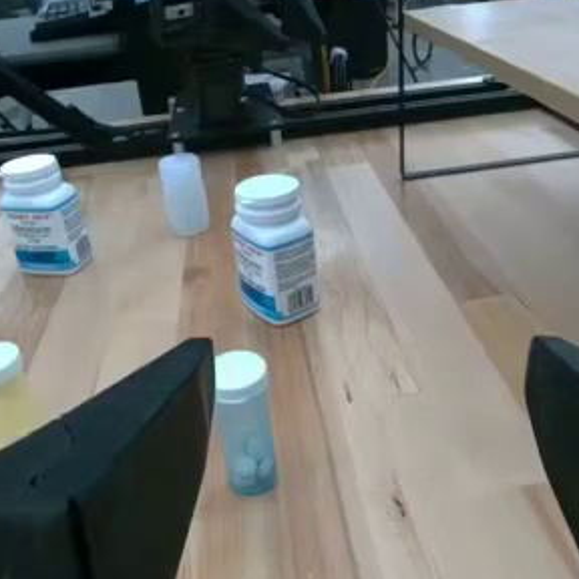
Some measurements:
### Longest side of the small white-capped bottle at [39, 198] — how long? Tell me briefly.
Around 9.1 cm long.

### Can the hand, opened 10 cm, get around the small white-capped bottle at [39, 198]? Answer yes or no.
Yes.

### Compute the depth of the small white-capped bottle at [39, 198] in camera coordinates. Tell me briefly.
46.8 cm or so.

